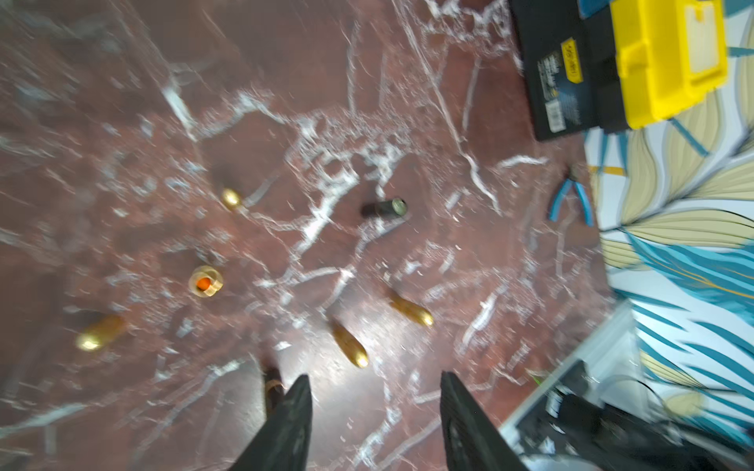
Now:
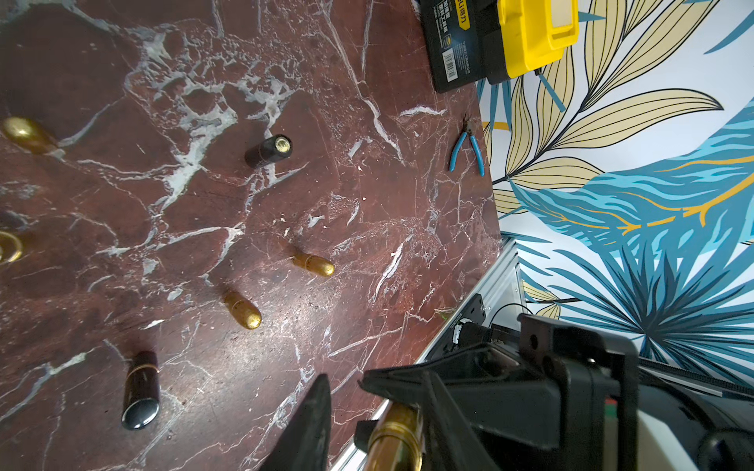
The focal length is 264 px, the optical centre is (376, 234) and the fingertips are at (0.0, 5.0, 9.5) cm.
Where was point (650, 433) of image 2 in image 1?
out of view
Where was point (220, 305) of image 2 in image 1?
[330, 337]
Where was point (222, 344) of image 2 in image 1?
[328, 372]
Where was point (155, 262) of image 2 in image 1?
[290, 295]
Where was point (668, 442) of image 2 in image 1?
out of view
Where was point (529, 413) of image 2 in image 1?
out of view
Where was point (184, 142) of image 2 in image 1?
[319, 200]
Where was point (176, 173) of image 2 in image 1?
[311, 225]
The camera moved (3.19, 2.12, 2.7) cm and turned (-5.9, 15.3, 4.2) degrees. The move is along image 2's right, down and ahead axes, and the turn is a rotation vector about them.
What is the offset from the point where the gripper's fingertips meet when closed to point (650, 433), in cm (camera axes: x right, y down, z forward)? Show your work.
In image 1: out of view, so can't triangulate
Depth by eye ~ 9.2 cm
Right of the camera ~ 9.6 cm
Down from the camera ~ 6.5 cm
Offset = (right, down, depth) - fingertips = (9.6, 6.5, 9.2) - (0.0, 5.0, 9.5) = (9.6, 1.5, -0.3) cm
Would the fingertips close on that exact spot? no
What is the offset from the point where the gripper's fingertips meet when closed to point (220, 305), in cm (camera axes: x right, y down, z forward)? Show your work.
In image 1: (330, 337)
Lens distortion: small
Corrected for the turn = (330, 337) rotated by (5.9, -15.3, -4.2) degrees = (262, 320)
Disparity in x = 262 - 220 = 42 px
Pixels from centre = 262 - 376 = -114 px
Depth = (focal length * move right - pixels from centre * move ahead) / disparity = (264 * 3.19 - (-114) * 2.7) / 42 = (842.16 - (-307.8)) / 42 = 1149.96 / 42 = 27.4 cm
Right of the camera ~ -16.2 cm
Down from the camera ~ 6.9 cm
Offset = (right, down, depth) - fingertips = (-16.2, 6.9, 27.4) - (0.0, 5.0, 9.5) = (-16.2, 1.9, 17.9) cm
Would the fingertips close on that exact spot? no
